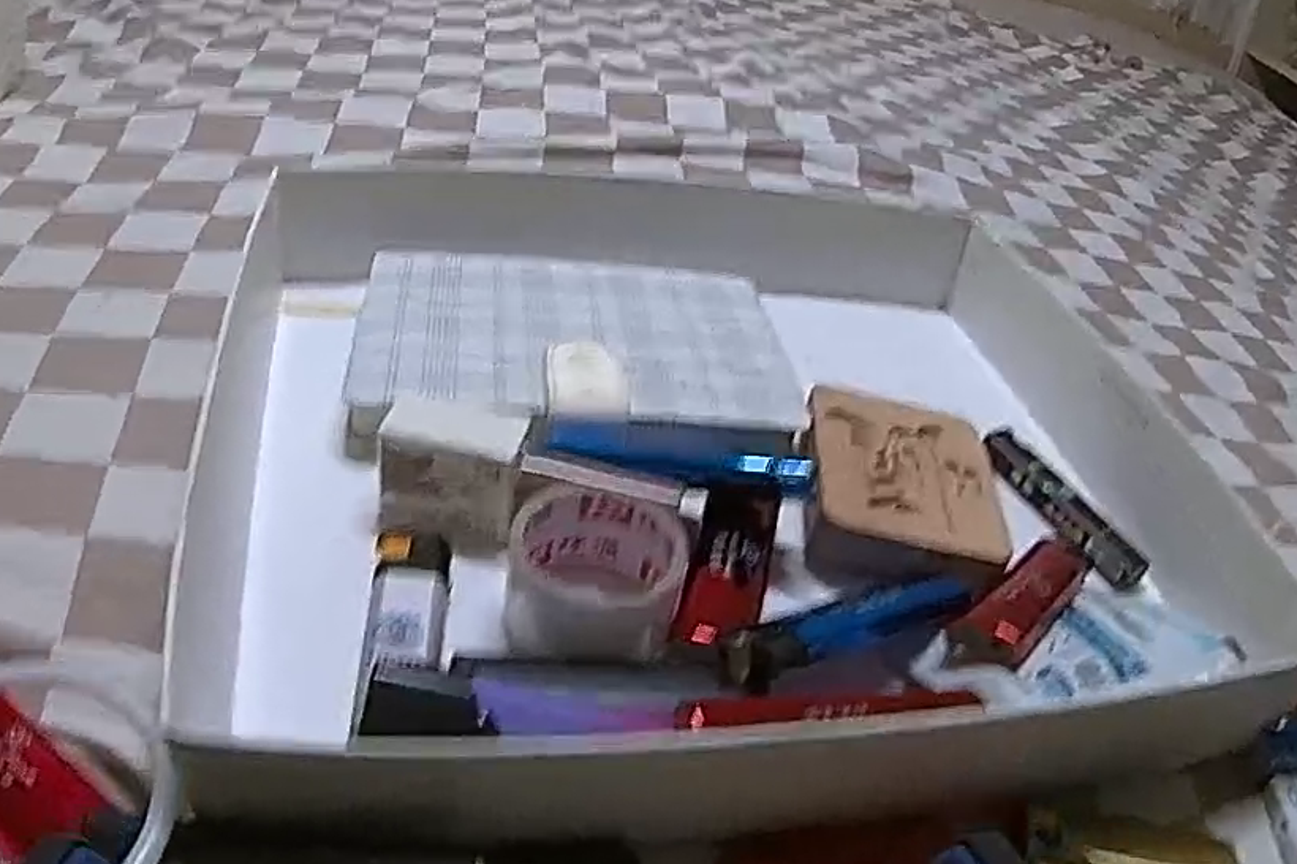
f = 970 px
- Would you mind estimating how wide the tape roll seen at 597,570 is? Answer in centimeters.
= 4.2
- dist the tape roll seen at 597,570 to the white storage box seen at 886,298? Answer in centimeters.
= 26.6
